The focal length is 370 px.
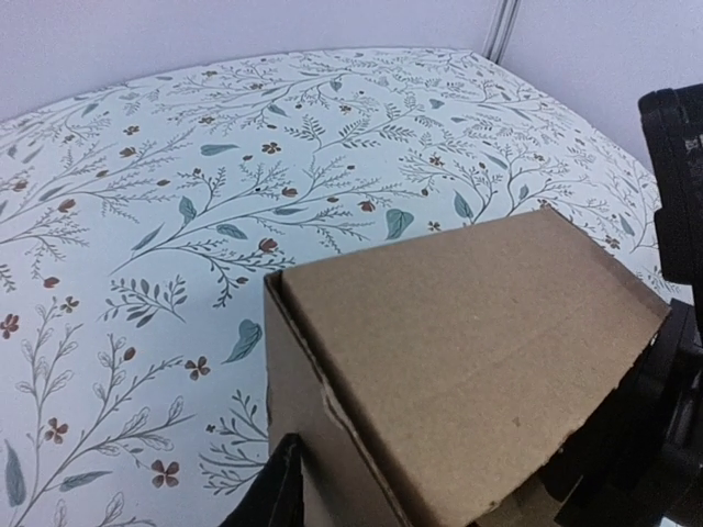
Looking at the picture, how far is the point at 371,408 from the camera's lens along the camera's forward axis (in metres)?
0.066

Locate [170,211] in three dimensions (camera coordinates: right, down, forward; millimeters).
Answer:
(-122, -32, 236)

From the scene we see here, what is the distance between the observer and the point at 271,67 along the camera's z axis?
42.1cm

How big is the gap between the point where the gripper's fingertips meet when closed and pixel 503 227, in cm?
8.4

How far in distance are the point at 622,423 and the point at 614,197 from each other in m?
0.359

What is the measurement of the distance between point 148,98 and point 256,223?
0.243 metres

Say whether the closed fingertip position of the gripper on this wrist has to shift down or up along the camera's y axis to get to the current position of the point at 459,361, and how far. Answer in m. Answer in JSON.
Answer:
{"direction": "up", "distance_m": 0.031}

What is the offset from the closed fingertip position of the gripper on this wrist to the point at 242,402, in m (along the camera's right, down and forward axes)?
(-0.050, 0.014, 0.068)

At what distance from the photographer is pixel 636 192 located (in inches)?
14.23

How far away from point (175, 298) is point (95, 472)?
10.3cm

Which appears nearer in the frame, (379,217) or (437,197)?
(379,217)

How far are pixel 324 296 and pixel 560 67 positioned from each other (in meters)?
0.691

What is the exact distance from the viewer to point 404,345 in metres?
0.078

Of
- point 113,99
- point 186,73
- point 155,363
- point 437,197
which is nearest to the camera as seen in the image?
point 155,363

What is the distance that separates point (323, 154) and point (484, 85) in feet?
1.110

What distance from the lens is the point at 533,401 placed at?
65 millimetres

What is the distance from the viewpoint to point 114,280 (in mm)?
192

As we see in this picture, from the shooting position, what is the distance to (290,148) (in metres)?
0.300

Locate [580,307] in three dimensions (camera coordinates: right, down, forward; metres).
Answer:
(0.064, 0.014, 0.089)

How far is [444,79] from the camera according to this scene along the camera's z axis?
18.52 inches

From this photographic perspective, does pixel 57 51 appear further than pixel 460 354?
Yes

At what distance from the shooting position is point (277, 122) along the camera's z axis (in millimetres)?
327

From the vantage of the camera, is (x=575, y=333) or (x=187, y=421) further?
(x=187, y=421)

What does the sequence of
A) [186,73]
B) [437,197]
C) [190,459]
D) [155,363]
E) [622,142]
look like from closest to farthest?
[190,459] < [155,363] < [437,197] < [186,73] < [622,142]

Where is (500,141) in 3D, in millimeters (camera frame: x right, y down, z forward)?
(163, -126, 368)

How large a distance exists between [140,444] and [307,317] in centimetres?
12.5

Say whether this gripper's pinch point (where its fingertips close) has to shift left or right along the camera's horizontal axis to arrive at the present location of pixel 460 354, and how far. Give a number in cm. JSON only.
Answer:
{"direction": "right", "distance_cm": 2.3}
